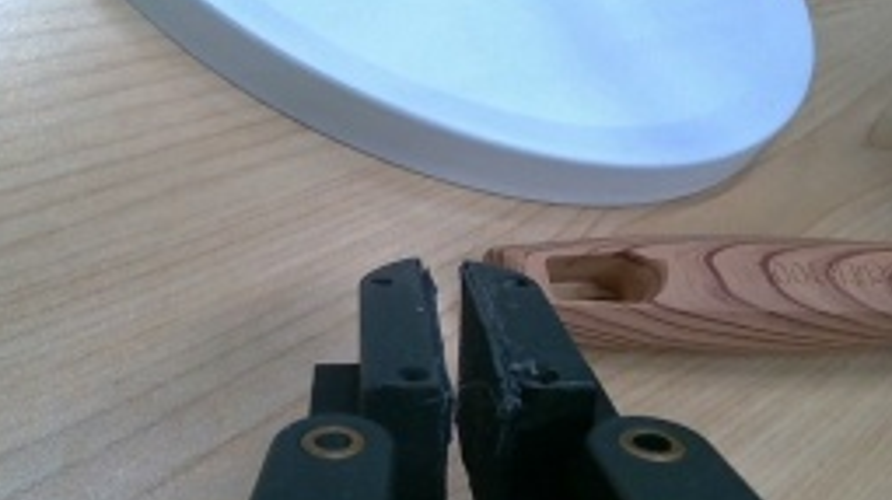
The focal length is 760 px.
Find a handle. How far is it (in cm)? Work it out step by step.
Position in the image: (669, 291)
Opposite edges: (762, 239), (762, 347)
Size in pixels = 347 - 239 = 108 px
Physical size ≈ 2.0 cm
Depth = focal length * physical size / size in pixels = 760 * 2.0 / 108 = 14.1 cm
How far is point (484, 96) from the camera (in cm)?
14.8
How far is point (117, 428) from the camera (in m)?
0.10
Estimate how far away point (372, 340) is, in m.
0.08
